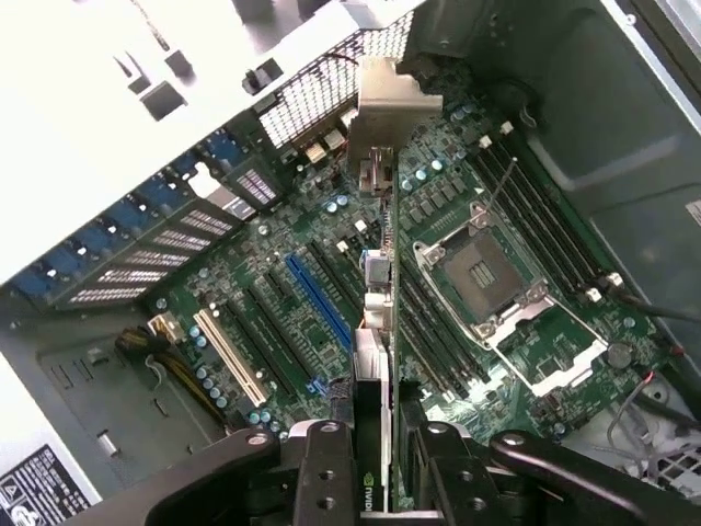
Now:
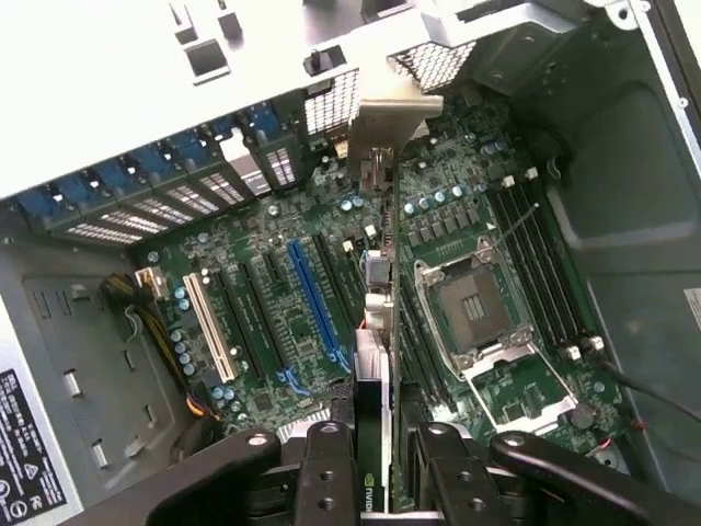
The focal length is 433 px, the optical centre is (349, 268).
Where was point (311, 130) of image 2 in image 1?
[277, 144]
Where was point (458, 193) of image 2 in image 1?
[438, 166]
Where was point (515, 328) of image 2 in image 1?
[529, 284]
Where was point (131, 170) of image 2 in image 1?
[112, 229]
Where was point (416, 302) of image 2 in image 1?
[424, 284]
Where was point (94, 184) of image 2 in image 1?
[82, 251]
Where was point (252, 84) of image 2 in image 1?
[199, 118]
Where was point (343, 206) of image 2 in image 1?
[329, 208]
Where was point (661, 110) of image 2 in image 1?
[611, 31]
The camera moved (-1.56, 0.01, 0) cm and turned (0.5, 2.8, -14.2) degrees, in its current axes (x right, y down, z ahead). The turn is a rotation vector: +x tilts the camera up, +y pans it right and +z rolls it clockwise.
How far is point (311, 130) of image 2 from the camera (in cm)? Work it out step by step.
In image 1: (277, 144)
Lens distortion: small
Without the rotation = (277, 144) rotated by (-0.5, -2.8, 14.2) degrees = (288, 131)
Disparity in x = 288 − 311 = -23 px
Pixels from centre = 288 − 349 = -61 px
Depth = (focal length × move right − pixels from centre × move ahead) / disparity = (433 × (-1.56) − (-61) × 0) / (-23) = (-675.48 − 0) / (-23) = -675.48 / (-23) = 29.4 cm
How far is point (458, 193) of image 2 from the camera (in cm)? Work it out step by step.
In image 1: (438, 166)
Lens distortion: small
Without the rotation = (438, 166) rotated by (-0.5, -2.8, 14.2) degrees = (438, 193)
Disparity in x = 438 − 458 = -20 px
Pixels from centre = 438 − 349 = 89 px
Depth = (focal length × move right − pixels from centre × move ahead) / disparity = (433 × (-1.56) − 89 × 0) / (-20) = (-675.48 − 0) / (-20) = -675.48 / (-20) = 33.8 cm
